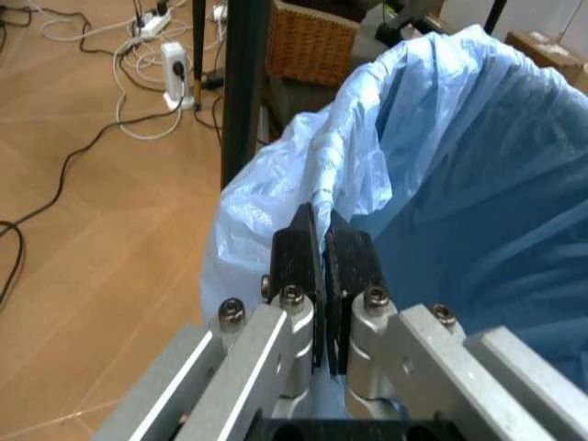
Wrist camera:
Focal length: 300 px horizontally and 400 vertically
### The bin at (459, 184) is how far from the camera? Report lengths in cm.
Estimated at 19.4 centimetres.

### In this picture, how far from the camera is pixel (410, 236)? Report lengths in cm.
Roughly 21.8 centimetres from the viewpoint.

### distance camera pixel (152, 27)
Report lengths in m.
It's about 1.374 metres away.

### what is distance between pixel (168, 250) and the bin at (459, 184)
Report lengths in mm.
About 709 millimetres.

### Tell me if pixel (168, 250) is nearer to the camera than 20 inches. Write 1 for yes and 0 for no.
0

